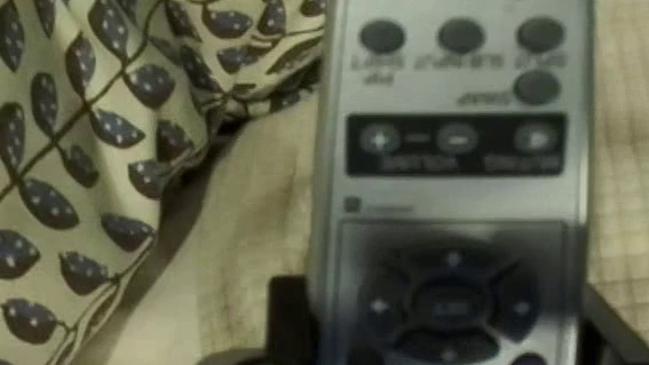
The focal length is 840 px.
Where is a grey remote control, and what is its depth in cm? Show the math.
Location: (459, 195)
Endpoints: (316, 159), (587, 172)
Span in pixels = √((587 − 316)² + (172 − 159)²) = 271 px
Physical span ≈ 4.5 cm
Depth = focal length × physical span / span in pixels = 840 × 4.5 / 271 = 13.9 cm
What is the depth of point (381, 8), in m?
0.139
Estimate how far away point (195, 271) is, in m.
0.267
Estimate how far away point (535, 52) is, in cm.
13.8
